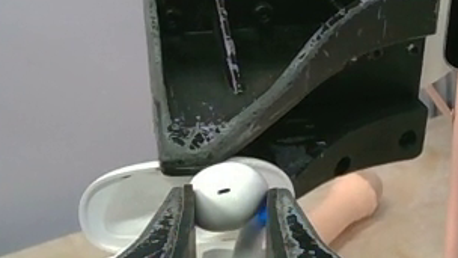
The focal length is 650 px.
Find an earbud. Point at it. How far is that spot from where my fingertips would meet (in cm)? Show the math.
Where the fingertips would meet: at (237, 205), depth ~ 14.9 cm
Earbud: at (229, 186), depth ~ 14.1 cm
Forward = object depth - fingertip depth = 14.1 - 14.9 = -0.8 cm
Right of the fingertips ~ -0.2 cm
Down from the fingertips ~ -0.5 cm
Straight-line distance = sqrt(forward**2 + right**2 + down**2) = sqrt((-0.8)**2 + (-0.2)**2 + (-0.5)**2) = 1.0 cm
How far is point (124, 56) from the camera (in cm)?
74.6
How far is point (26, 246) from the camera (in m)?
0.757
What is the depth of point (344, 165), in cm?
23.1
